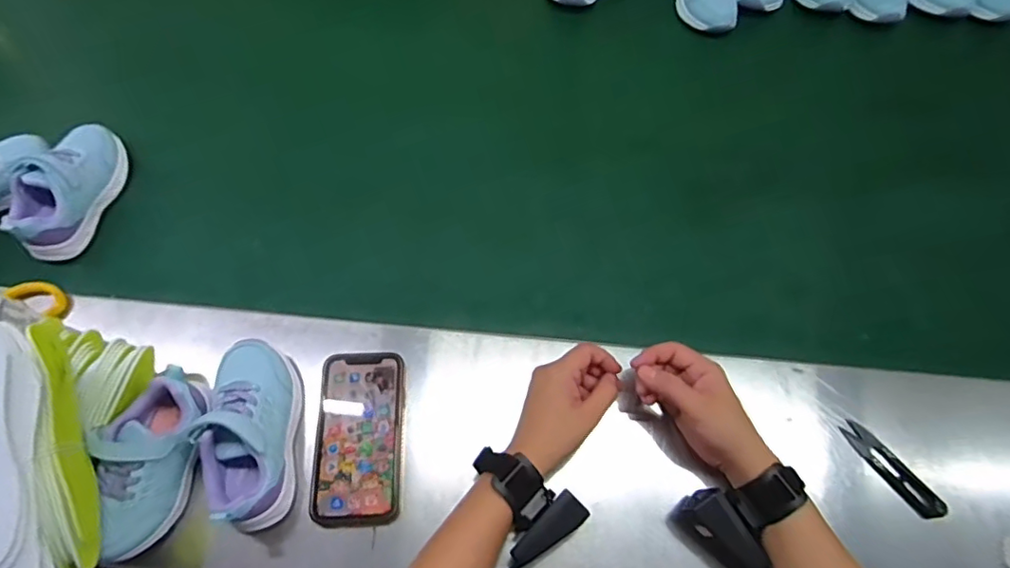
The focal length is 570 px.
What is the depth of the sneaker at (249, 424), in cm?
49.6
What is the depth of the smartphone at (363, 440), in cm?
52.6
